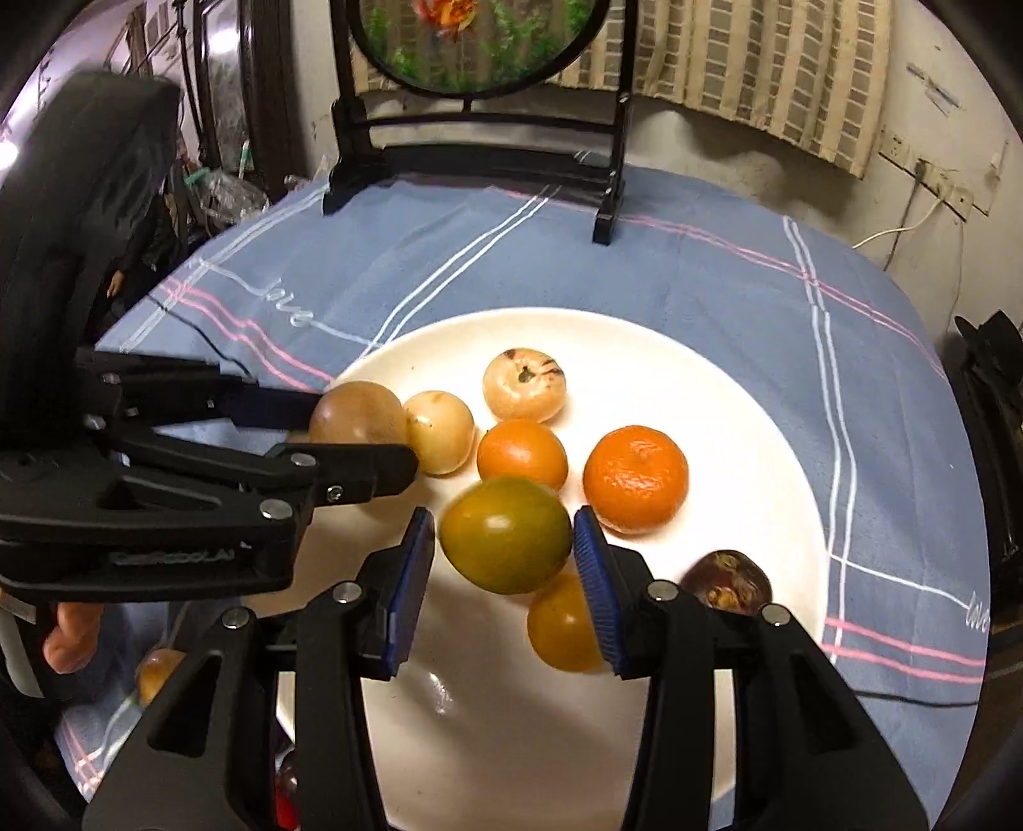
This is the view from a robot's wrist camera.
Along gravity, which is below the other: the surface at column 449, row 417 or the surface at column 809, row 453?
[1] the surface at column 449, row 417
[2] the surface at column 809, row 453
[2] the surface at column 809, row 453
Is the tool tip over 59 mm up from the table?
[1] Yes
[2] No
[2] No
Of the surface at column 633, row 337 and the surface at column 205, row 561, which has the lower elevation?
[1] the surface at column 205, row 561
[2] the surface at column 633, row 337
[2] the surface at column 633, row 337
